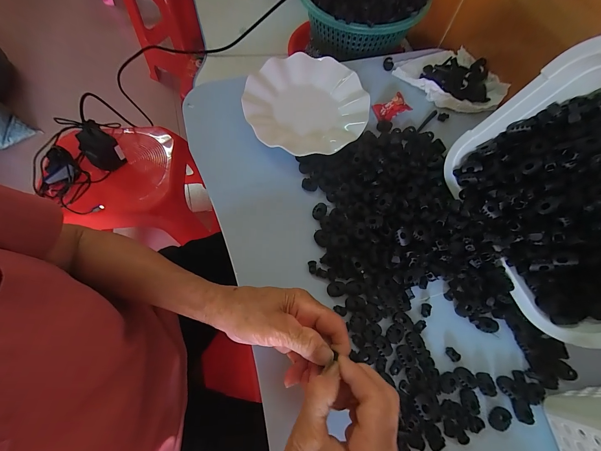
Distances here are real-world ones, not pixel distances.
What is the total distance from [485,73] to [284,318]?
48.6 centimetres

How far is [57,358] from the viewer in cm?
20.0

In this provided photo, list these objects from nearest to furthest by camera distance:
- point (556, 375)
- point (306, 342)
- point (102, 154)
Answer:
point (306, 342)
point (556, 375)
point (102, 154)

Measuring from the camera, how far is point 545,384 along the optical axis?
0.275 meters

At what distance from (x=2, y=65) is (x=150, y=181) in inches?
61.83

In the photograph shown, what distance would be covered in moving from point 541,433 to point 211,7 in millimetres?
1412

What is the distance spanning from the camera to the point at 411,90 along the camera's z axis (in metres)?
0.427

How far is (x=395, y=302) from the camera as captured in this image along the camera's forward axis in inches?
11.80

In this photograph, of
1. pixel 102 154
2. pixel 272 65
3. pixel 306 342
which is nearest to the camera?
pixel 306 342

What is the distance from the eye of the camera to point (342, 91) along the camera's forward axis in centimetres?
41.3

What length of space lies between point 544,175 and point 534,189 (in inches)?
0.72

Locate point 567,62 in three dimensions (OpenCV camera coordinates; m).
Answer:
(0.237, -0.145, 0.233)

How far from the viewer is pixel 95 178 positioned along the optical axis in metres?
0.647

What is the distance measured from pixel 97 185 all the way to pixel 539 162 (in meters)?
0.826

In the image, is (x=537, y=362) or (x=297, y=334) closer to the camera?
(x=297, y=334)

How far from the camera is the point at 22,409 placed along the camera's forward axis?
17.0cm

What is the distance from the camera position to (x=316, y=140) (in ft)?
1.260

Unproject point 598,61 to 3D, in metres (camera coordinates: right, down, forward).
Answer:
(0.262, -0.144, 0.231)

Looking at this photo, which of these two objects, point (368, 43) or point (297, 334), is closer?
point (297, 334)

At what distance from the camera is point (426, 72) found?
439 mm

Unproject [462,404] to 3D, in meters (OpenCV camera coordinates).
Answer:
(0.165, 0.181, 0.266)

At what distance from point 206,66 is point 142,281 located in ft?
1.721
